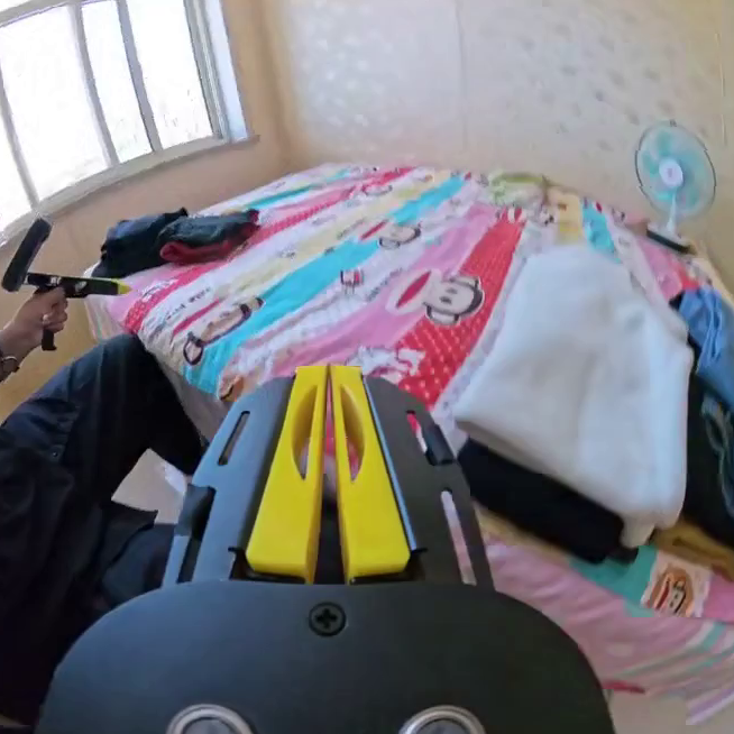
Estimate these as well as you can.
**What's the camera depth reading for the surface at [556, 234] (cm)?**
79.3 centimeters

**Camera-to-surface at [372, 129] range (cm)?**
143.8 centimeters

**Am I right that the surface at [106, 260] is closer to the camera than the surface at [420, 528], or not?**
Nope

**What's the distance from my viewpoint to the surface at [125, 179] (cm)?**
108.6 centimeters

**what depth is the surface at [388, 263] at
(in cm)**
66.8 centimeters

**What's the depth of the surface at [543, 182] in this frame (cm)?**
108.2 centimeters

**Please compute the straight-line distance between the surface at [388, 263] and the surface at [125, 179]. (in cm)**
146.3 centimeters

